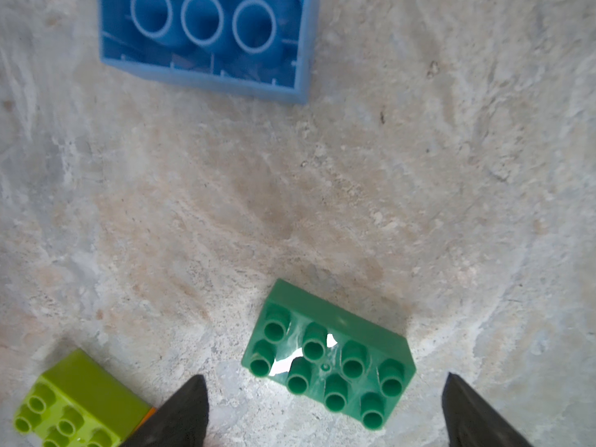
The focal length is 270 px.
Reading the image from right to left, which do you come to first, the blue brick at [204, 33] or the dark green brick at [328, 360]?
the dark green brick

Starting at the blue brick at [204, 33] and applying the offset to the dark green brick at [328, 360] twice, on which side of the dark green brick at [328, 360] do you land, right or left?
right

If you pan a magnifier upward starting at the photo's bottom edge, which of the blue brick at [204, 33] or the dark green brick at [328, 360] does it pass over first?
the dark green brick

